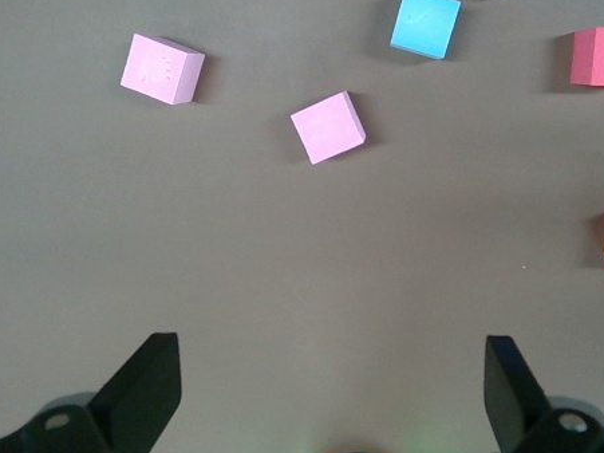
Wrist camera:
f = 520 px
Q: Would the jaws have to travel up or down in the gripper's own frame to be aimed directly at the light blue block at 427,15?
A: Go up.
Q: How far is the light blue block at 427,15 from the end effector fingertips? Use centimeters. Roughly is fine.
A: 45cm away.
